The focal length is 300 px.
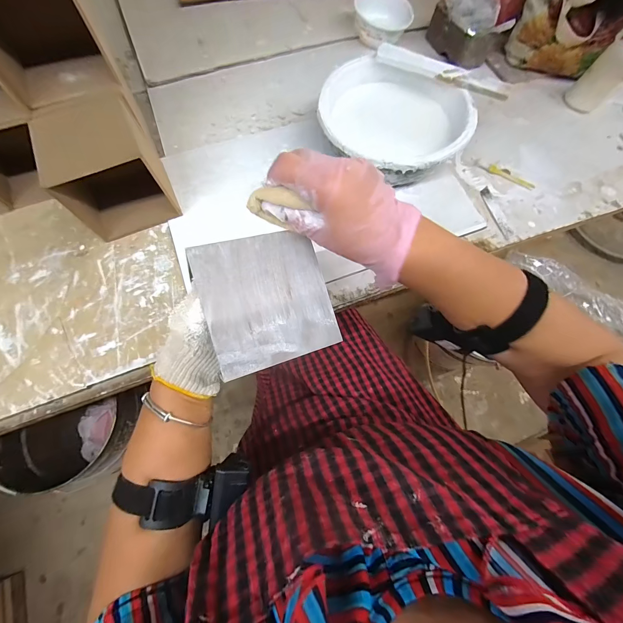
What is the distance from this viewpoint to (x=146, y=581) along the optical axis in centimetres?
22.6

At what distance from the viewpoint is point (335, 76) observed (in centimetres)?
43.1

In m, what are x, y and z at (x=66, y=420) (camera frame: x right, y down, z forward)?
(-0.748, 0.334, 0.903)

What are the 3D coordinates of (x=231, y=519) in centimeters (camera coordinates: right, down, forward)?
(-6.2, 16.1, 22.8)

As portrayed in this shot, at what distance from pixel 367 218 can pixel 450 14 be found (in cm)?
63.4

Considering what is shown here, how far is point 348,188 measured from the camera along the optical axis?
211 millimetres

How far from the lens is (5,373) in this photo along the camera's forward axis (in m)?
0.362

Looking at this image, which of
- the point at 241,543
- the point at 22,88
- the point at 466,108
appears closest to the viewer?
the point at 241,543

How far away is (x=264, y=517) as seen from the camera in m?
0.209

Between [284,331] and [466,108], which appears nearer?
[284,331]

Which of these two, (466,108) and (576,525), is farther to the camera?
(466,108)

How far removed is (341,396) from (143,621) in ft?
0.948

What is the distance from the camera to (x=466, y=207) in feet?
1.513

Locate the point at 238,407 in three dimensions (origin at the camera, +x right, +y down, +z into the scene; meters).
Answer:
(-0.252, 0.330, 1.019)

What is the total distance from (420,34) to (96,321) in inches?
32.41

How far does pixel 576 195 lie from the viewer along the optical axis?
0.493 metres

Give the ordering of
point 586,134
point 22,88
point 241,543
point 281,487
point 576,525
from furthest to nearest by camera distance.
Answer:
1. point 586,134
2. point 22,88
3. point 281,487
4. point 241,543
5. point 576,525

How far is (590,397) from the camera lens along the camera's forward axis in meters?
0.214

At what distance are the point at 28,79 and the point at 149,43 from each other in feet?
1.068

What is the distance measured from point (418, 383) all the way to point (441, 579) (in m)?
0.291

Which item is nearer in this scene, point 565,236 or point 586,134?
point 586,134

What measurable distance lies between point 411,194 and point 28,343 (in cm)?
57.3

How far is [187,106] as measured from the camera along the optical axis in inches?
20.73
